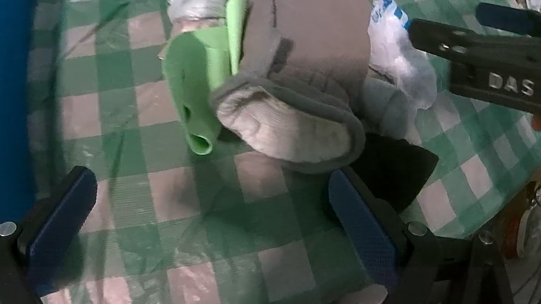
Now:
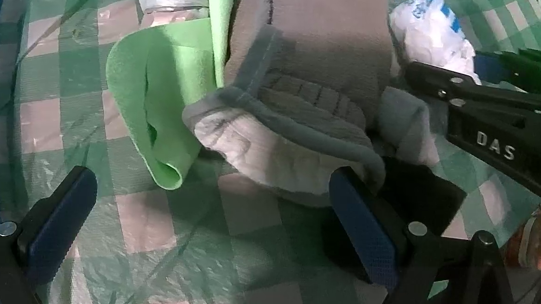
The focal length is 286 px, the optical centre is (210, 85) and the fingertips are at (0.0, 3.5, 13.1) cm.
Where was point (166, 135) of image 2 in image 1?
[196, 115]
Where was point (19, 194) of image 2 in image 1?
[58, 175]
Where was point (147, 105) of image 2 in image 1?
[183, 91]
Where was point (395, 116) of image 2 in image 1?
[375, 99]
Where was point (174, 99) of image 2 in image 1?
[203, 87]
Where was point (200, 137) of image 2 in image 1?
[221, 118]
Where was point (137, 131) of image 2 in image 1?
[177, 109]
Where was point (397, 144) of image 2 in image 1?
[378, 122]
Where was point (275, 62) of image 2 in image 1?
[278, 56]
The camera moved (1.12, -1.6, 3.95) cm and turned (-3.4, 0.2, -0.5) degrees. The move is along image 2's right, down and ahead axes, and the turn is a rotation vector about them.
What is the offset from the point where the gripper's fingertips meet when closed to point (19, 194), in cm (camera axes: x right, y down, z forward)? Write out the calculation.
Same point in image 1: (58, 175)
Lens distortion: too large to triangulate
Depth ≈ 14.5 cm
Right of the camera ≈ -12.4 cm
Down from the camera ≈ 7.1 cm
Offset = (right, down, depth) - fingertips = (-12.4, 7.1, 14.5) - (0.0, 3.5, 13.1) = (-12.4, 3.6, 1.4) cm
Between the fingers? no
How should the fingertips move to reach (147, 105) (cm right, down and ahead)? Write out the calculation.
Same point in image 1: (183, 91)
Lens distortion: small
With the camera's turn undone = (183, 91) rotated by (3.4, -0.2, 0.5) degrees = (182, 74)
Parallax in x = 182 - 147 = 35 px
Pixels from centre = 182 - 210 = -28 px
Depth = (focal length * move right - pixels from centre * move ahead) / parallax = (286 * 1.12 - (-28) * 3.95) / 35 = (320.32 - (-110.6)) / 35 = 430.92 / 35 = 12.3 cm
Right of the camera = (x - centre x) * depth / focal length = (147 - 210) * 12.3 / 286 = -2.7 cm
Down from the camera = (y - centre y) * depth / focal length = (105 - 85) * 12.3 / 286 = 0.9 cm
Offset = (right, down, depth) - fingertips = (-2.7, 0.9, 12.3) - (0.0, 3.5, 13.1) = (-2.7, -2.6, -0.8) cm
Between the fingers? no
